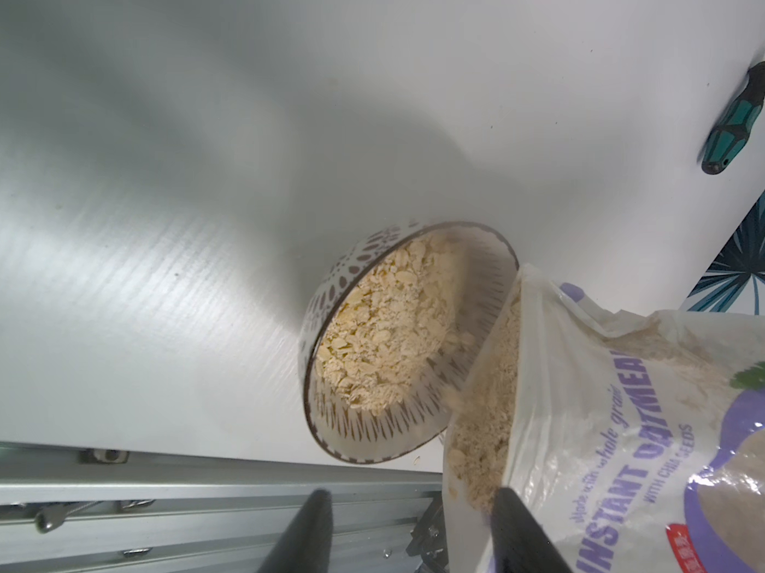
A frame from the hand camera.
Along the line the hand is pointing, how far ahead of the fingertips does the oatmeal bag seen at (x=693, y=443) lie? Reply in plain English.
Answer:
The oatmeal bag seen at (x=693, y=443) lies ahead of the gripper tips, along the gripper axis, by 26 millimeters.
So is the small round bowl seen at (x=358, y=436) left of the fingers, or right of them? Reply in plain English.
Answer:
Measured against the claw, the small round bowl seen at (x=358, y=436) lies left.
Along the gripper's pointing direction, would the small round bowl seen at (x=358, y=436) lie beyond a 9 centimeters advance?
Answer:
No
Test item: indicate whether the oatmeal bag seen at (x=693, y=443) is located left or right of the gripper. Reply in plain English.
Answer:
With respect to the fingers, the oatmeal bag seen at (x=693, y=443) is located on the right.
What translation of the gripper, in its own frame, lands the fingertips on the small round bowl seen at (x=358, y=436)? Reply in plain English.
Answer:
The fingertips will meet the small round bowl seen at (x=358, y=436) after a gripper-frame move of 24 millimeters left, 47 millimeters down and 65 millimeters forward.
